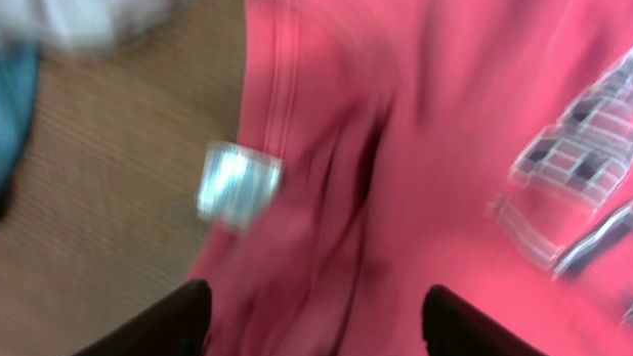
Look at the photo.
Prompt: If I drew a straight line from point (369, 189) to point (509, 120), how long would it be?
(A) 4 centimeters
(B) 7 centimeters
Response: B

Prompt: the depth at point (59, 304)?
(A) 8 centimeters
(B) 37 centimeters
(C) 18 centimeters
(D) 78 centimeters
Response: C

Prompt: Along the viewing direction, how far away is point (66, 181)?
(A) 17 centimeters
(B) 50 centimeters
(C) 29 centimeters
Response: A

